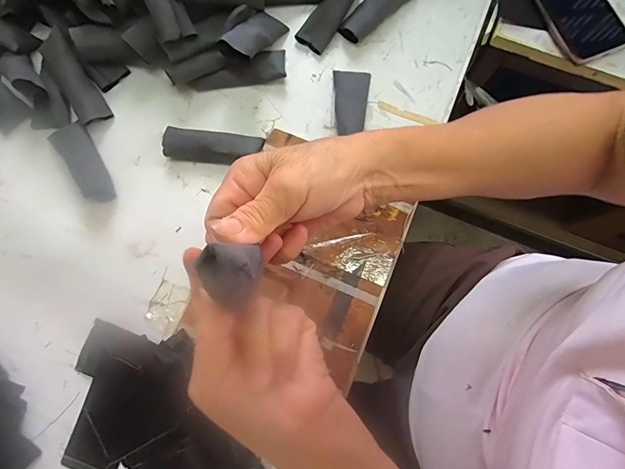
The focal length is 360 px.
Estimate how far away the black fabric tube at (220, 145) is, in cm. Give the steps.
Edge pixels: (162, 139), (260, 151)
Physical size ≈ 11.1 cm
Size in pixels = sqrt((260 - 162)^2 + (151 - 139)^2) = 99 px
Distance = focal length * physical size / size in pixels = 360 * 11.1 / 99 = 40.4 cm
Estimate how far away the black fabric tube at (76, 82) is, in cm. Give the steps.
Edge pixels: (51, 29), (109, 118)
Physical size ≈ 11.7 cm
Size in pixels = sqrt((109 - 51)^2 + (118 - 29)^2) = 106 px
Distance = focal length * physical size / size in pixels = 360 * 11.7 / 106 = 39.7 cm
